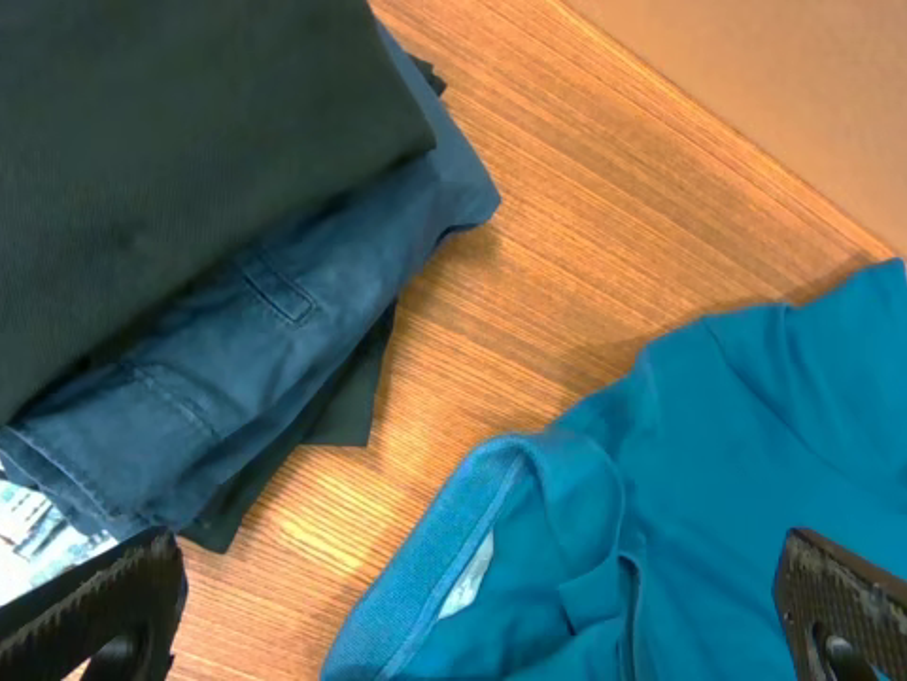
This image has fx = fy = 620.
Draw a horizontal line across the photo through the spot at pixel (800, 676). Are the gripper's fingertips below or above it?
Above

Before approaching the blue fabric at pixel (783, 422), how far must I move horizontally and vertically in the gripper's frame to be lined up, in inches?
Right 7.7 in, down 6.0 in

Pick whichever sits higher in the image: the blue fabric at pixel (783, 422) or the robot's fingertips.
The blue fabric at pixel (783, 422)

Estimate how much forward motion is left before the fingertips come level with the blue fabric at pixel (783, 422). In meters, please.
Around 0.268 m

